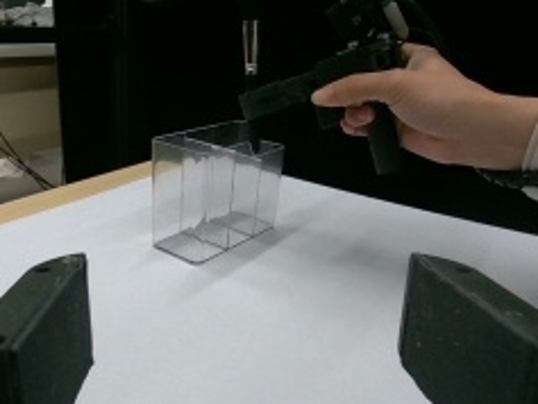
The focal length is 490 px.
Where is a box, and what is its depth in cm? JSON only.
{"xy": [216, 178], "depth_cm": 41.0}
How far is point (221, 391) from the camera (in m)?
0.294
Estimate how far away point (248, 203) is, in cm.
46.1
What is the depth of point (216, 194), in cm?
41.8
